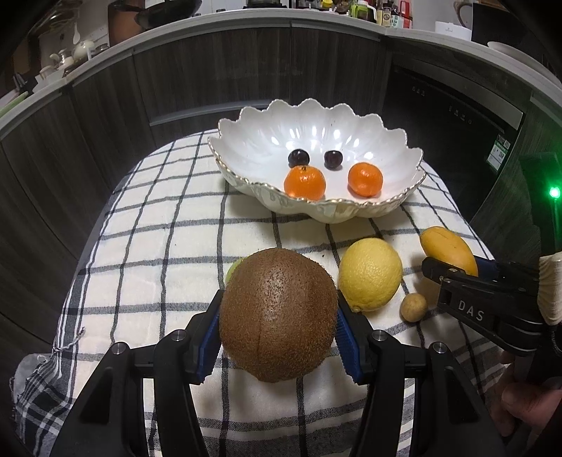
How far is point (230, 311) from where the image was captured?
0.272 feet

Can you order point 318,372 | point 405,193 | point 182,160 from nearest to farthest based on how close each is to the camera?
point 318,372
point 405,193
point 182,160

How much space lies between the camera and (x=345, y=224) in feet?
0.80

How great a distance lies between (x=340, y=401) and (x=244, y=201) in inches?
9.38

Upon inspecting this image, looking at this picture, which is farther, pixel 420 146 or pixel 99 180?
pixel 99 180

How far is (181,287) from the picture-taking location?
0.19 metres

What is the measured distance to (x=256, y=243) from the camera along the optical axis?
0.23 metres

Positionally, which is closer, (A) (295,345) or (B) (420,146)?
(A) (295,345)

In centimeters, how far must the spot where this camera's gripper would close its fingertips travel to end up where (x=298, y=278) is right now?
4.7

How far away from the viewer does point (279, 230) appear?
0.24 metres

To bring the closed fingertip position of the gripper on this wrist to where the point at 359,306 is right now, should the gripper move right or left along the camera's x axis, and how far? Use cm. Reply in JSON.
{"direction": "right", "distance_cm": 6.2}

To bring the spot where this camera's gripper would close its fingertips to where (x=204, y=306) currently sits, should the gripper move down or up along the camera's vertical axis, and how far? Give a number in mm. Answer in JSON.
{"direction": "down", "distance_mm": 25}

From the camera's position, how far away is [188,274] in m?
0.20

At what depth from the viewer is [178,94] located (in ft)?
2.07

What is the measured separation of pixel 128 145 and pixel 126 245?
0.84 meters

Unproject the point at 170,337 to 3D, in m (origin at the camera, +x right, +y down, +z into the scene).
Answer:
(-0.041, 0.038, 0.069)

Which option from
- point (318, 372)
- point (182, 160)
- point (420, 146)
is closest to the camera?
point (318, 372)

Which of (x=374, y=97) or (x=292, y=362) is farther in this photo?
(x=374, y=97)

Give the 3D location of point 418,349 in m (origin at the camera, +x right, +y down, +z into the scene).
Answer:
(0.056, 0.044, 0.066)

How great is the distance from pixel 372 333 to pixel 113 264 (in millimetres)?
266

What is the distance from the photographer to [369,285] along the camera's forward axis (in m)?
0.15

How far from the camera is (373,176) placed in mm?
239

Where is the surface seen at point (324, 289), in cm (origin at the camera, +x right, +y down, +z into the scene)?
(2.0, 2.2, 9.1)

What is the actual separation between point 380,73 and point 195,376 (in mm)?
1022

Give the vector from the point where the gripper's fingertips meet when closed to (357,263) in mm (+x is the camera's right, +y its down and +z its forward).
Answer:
(60, -17, 26)

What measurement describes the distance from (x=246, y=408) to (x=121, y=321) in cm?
14.2

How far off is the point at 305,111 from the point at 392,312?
35.0 centimetres
